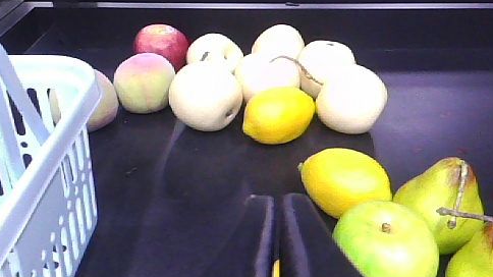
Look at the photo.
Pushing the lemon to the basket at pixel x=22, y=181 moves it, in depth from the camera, closer
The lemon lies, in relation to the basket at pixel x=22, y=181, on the right side of it in the image.
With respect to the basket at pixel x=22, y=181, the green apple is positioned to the right in the frame.
